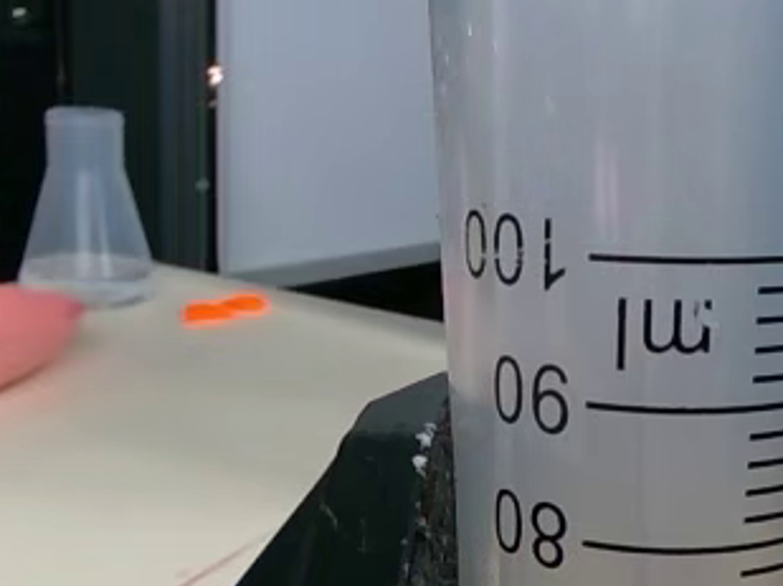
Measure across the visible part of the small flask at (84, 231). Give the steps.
Real span ≈ 13.9 cm
Edge pixels: (84, 107), (84, 303)
Span in pixels = 303 − 107 = 196 px
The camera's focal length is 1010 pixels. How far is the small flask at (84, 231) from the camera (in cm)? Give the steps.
Distance = focal length × real span ÷ span in pixels = 1010 × 13.9 ÷ 196 = 71.6 cm
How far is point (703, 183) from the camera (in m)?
0.067
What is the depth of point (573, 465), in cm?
7.2
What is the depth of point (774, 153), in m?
0.067
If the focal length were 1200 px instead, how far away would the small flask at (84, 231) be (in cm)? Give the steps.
Distance = focal length × real span ÷ span in pixels = 1200 × 13.9 ÷ 196 = 85.1 cm
